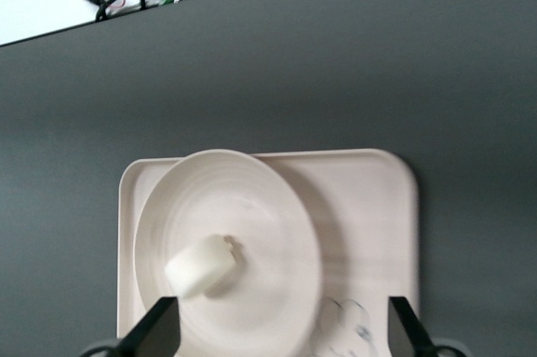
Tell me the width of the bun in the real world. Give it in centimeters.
5.9
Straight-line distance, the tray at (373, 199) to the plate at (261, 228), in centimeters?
10.5
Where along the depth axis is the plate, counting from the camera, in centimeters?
32.3
